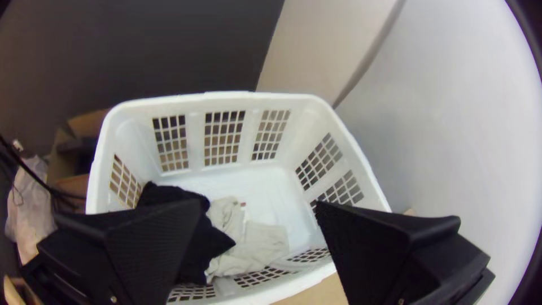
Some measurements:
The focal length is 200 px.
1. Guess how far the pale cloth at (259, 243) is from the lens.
Around 48 centimetres
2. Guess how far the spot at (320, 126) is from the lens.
Around 52 centimetres
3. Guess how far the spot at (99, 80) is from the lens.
Around 72 centimetres
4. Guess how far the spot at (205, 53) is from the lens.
Around 87 centimetres
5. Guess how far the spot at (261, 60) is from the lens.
Around 101 centimetres
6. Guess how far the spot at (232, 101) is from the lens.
Around 43 centimetres
